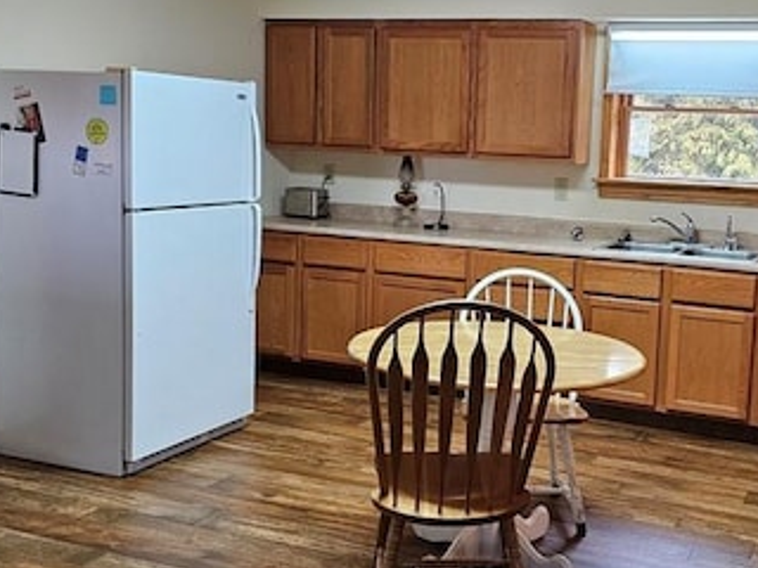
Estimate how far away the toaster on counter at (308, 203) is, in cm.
568.0
